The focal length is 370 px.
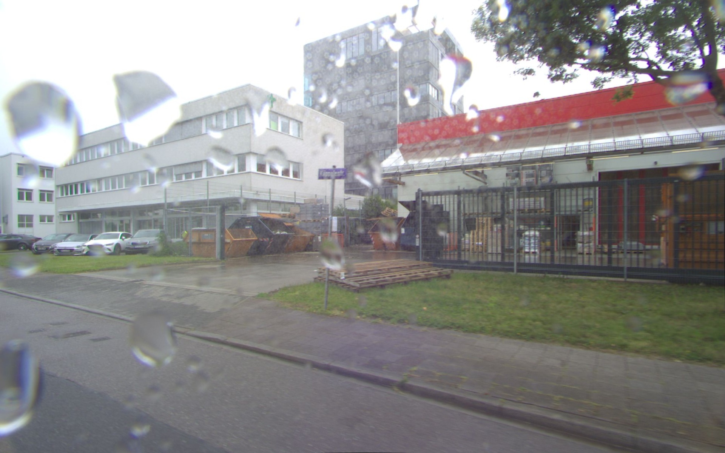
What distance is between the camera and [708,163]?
61.7 ft

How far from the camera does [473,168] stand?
20080 mm

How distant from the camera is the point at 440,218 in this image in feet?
38.1

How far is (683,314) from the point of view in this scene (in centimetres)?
611

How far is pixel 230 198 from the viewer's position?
1117 inches

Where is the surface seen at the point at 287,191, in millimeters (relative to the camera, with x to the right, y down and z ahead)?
(-6563, -3439, 32076)

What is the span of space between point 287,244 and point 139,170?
80.9ft

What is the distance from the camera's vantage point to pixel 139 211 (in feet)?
128

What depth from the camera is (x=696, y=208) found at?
29.0 ft

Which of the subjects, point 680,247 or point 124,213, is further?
point 124,213

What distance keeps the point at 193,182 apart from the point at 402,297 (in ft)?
98.6

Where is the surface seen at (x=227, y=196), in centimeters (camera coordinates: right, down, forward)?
(-1004, -264, 2751)

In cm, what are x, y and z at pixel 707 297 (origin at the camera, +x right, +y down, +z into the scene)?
(663, 119, 713)

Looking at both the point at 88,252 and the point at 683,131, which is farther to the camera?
the point at 88,252

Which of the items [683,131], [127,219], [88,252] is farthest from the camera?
[127,219]

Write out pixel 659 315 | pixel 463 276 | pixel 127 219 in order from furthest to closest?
1. pixel 127 219
2. pixel 463 276
3. pixel 659 315

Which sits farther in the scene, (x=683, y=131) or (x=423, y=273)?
(x=683, y=131)

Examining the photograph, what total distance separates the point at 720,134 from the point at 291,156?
2736cm

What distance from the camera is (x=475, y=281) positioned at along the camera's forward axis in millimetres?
9456

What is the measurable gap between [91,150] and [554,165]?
5071cm

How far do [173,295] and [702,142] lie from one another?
66.5 feet

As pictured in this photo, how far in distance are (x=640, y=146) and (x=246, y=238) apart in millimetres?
19285

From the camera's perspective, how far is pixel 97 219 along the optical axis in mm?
42557
